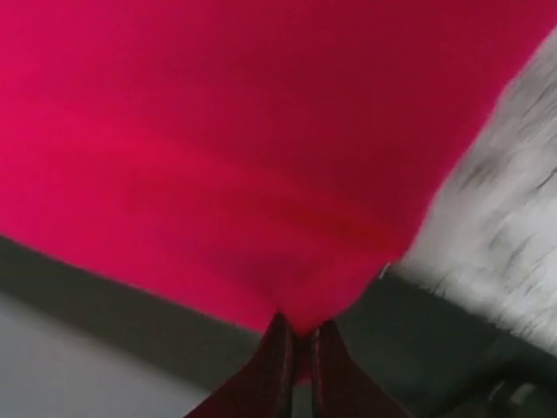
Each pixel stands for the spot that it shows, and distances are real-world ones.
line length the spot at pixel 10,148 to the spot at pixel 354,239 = 9 centimetres.
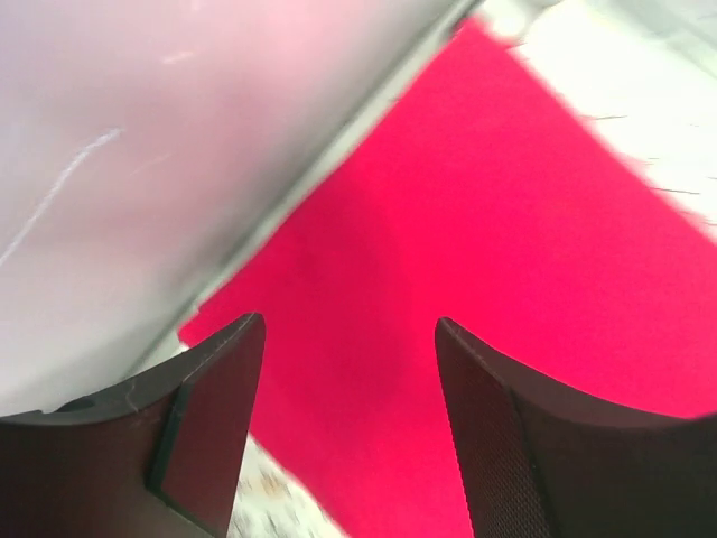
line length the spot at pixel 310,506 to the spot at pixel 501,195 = 19 centimetres.
